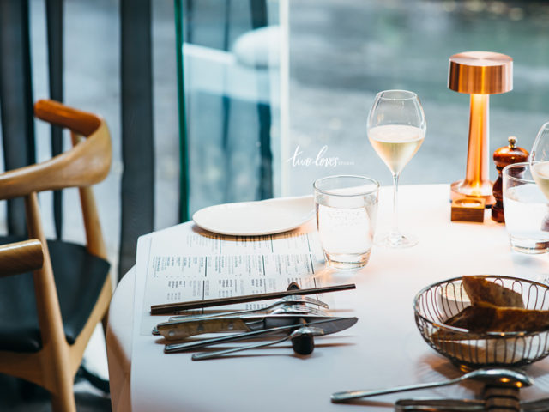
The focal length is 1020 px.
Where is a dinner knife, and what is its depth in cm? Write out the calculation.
Location: (271, 331)
Edges: (165, 348), (357, 319)
Apparent span = sqrt((357 - 165)**2 + (348 - 319)**2) = 194 px
Actual span ~ 22.0 cm
Distance = focal length * actual span / apparent span = 1020 * 22.0 / 194 = 115.7 cm
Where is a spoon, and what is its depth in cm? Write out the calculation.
Location: (472, 375)
Edges: (331, 396), (530, 377)
Apparent span = sqrt((530 - 331)**2 + (396 - 377)**2) = 200 px
Actual span ~ 20.0 cm
Distance = focal length * actual span / apparent span = 1020 * 20.0 / 200 = 102.0 cm
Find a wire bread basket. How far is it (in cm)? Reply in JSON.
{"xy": [490, 342], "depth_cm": 103.5}
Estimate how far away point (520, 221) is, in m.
1.361
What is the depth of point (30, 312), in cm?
164.6
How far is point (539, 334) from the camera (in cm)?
102.5
